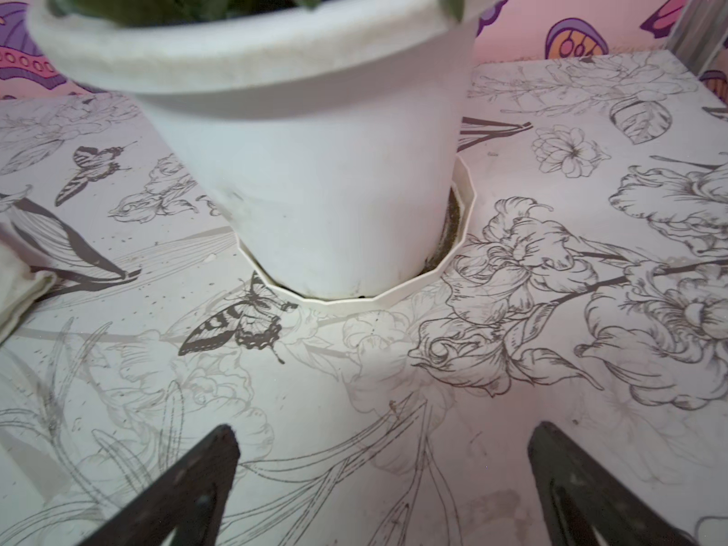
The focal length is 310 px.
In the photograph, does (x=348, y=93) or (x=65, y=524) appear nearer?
(x=348, y=93)

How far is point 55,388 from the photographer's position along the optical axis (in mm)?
188

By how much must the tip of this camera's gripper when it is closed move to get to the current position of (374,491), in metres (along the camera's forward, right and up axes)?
(0.041, -0.002, -0.041)

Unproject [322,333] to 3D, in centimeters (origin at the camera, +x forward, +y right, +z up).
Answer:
(18.3, -2.4, -3.3)

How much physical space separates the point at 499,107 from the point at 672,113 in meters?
0.150

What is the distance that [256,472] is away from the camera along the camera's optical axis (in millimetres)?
149

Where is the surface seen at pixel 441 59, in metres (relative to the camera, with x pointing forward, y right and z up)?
(0.094, 0.024, 0.063)

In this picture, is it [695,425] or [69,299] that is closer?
[695,425]

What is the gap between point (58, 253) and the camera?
253 millimetres

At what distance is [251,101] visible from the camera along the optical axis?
8.6cm

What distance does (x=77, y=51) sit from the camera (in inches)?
3.13

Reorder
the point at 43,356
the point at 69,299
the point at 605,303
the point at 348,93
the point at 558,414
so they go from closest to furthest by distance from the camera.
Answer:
1. the point at 348,93
2. the point at 558,414
3. the point at 605,303
4. the point at 43,356
5. the point at 69,299

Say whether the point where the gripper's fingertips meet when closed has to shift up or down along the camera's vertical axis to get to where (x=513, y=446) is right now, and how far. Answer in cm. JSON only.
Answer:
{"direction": "down", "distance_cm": 2.5}

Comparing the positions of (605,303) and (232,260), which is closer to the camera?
(605,303)

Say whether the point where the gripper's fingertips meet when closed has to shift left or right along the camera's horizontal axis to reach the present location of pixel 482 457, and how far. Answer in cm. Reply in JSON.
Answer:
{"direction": "right", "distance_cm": 4.7}

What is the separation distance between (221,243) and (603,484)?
24.2 centimetres

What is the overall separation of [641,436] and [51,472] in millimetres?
281

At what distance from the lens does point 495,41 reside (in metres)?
0.331

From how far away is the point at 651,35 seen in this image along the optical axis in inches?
12.36

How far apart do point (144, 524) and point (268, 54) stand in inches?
3.79

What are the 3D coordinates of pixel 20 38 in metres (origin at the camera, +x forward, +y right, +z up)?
(0.430, -0.453, 0.290)

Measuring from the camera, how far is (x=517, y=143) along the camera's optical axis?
259 mm

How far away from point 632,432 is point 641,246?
11.3 centimetres

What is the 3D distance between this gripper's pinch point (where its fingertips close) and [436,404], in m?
0.066

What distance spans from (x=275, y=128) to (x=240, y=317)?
0.133 metres

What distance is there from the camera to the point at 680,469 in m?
0.124

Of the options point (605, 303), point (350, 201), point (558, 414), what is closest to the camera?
point (350, 201)
